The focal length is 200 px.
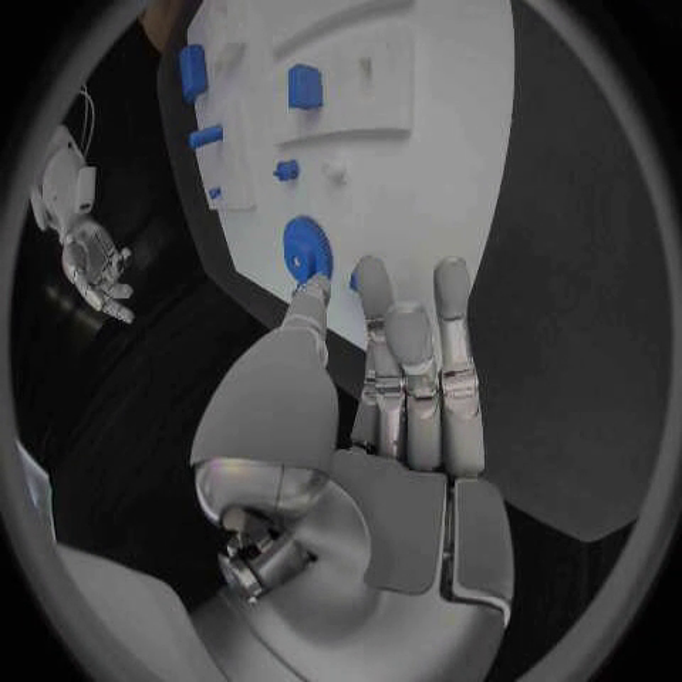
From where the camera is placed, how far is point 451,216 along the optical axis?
9.2 centimetres

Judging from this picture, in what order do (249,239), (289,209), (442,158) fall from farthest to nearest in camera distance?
(249,239) > (289,209) > (442,158)

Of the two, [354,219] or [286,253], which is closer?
[354,219]

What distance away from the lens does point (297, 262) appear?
17.6 centimetres

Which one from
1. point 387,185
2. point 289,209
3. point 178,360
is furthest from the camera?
point 178,360

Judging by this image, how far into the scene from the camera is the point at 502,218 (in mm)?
76

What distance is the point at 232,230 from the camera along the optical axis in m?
0.246

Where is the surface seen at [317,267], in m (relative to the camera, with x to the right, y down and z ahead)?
(-0.023, -0.052, 0.162)

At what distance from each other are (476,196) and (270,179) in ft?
0.565

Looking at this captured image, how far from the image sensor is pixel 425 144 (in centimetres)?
7.8

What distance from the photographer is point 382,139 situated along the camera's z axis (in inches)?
3.48

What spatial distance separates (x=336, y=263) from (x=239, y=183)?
14.4 centimetres

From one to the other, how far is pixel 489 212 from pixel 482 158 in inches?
0.95

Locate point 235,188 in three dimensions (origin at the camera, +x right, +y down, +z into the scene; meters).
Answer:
(-0.129, -0.146, 0.179)

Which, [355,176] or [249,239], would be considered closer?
[355,176]

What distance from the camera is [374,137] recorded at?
90 mm

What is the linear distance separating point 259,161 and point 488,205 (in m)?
0.193

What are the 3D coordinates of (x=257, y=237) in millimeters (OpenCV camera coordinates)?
(-108, -105, 216)

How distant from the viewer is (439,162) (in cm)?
8.0

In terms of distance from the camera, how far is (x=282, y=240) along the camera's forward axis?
0.626 ft

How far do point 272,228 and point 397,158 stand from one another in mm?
148

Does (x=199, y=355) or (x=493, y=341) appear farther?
(x=199, y=355)

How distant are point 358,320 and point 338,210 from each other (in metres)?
0.081
